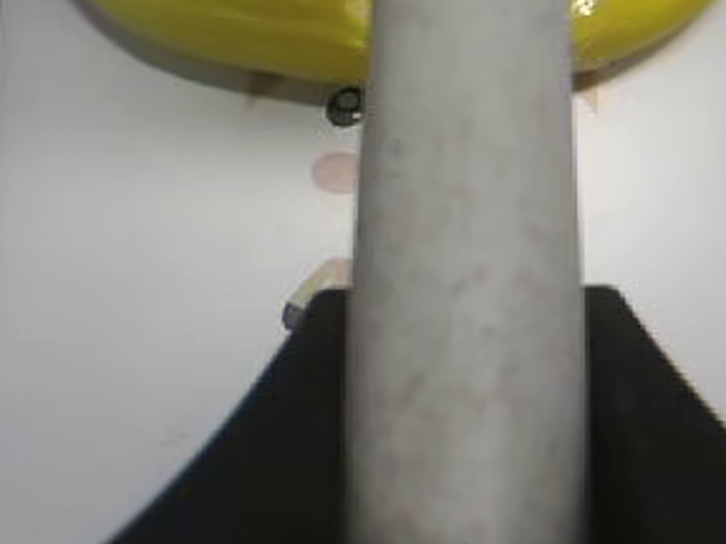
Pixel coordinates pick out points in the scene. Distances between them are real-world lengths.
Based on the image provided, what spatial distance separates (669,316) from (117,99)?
0.482 feet

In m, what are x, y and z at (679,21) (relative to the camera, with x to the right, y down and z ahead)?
(0.077, -0.061, 0.294)

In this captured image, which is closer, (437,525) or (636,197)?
(437,525)

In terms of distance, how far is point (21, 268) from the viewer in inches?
12.13

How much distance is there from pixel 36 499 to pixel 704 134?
0.600 feet

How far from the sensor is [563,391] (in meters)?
0.096

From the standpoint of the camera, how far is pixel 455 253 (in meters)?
0.094

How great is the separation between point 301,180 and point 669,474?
22.9 centimetres

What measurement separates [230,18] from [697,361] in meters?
0.139

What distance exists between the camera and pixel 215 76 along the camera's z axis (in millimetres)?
312

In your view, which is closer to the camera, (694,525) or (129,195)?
(694,525)

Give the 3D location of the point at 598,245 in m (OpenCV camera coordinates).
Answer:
(0.059, -0.006, 0.305)

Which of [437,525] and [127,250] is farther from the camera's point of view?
[127,250]

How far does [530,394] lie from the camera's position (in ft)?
0.307

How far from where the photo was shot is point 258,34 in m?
0.286

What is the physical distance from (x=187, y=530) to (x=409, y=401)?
0.019m

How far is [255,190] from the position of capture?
0.308 metres

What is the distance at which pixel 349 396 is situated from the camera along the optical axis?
0.099 metres

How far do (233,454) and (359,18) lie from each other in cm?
20.5

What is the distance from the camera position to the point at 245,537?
8.3cm

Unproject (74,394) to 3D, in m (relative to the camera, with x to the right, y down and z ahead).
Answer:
(-0.067, 0.028, 0.304)
